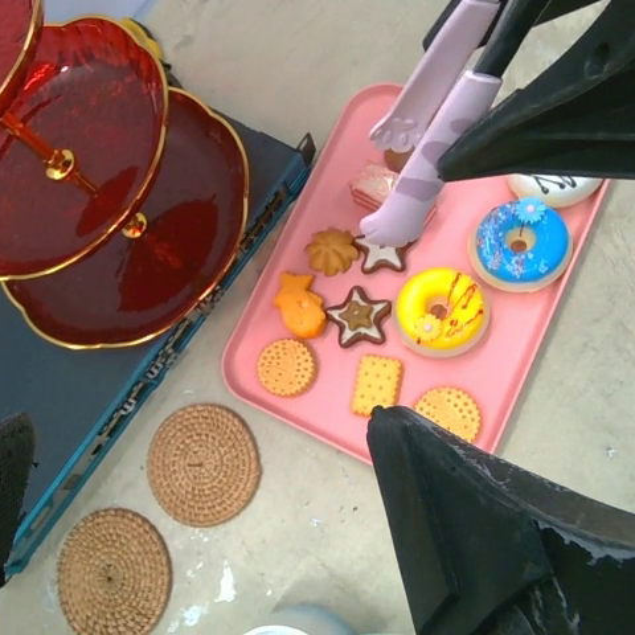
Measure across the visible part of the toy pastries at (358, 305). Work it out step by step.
True span: about 4.3 cm
Edges: (356, 287), (362, 340)
Span in pixels = sqrt((362 - 356)^2 + (340 - 287)^2) = 53 px
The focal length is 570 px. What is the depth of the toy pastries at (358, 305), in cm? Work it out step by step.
Distance from the camera = focal length * true span / span in pixels = 570 * 4.3 / 53 = 46.2 cm
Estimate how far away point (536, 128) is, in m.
0.197
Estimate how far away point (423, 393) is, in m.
0.423
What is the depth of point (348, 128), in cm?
50.8
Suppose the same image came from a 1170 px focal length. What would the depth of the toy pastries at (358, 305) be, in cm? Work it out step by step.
Distance from the camera = focal length * true span / span in pixels = 1170 * 4.3 / 53 = 94.9 cm
